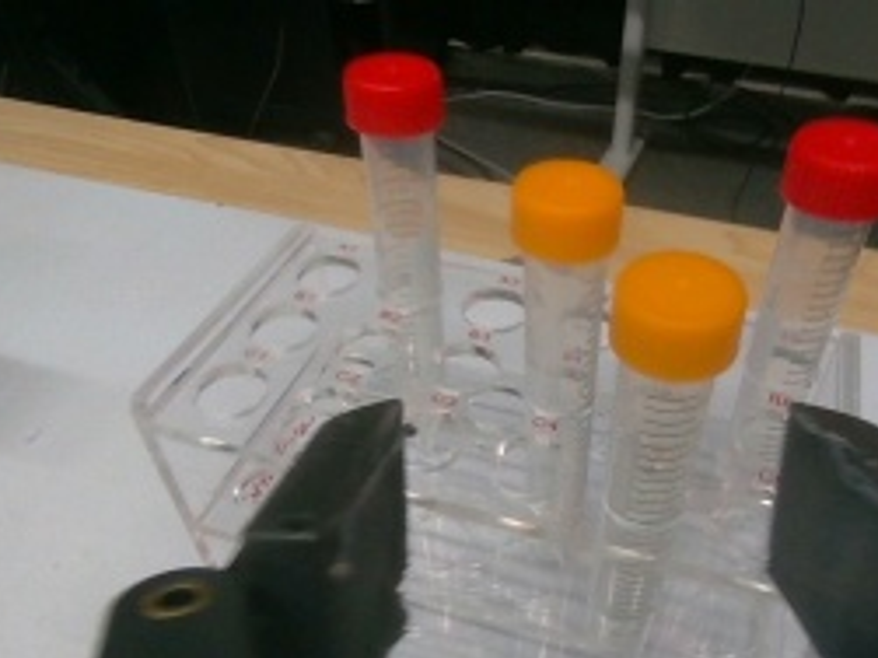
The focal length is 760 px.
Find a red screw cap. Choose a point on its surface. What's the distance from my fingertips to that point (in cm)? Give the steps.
Where the fingertips would meet: at (576, 463), depth ≈ 11.2 cm
Red screw cap: at (390, 78), depth ≈ 16.0 cm
Ahead = object depth - fingertip depth = 16.0 - 11.2 = 4.8 cm
Right of the fingertips ≈ -3.5 cm
Down from the fingertips ≈ -7.8 cm
Distance = sqrt(ahead^2 + right^2 + down^2) = sqrt(4.8^2 + (-3.5)^2 + (-7.8)^2) = 9.8 cm
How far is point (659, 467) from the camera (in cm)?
14.2
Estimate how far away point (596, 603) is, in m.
0.212
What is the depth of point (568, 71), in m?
2.004
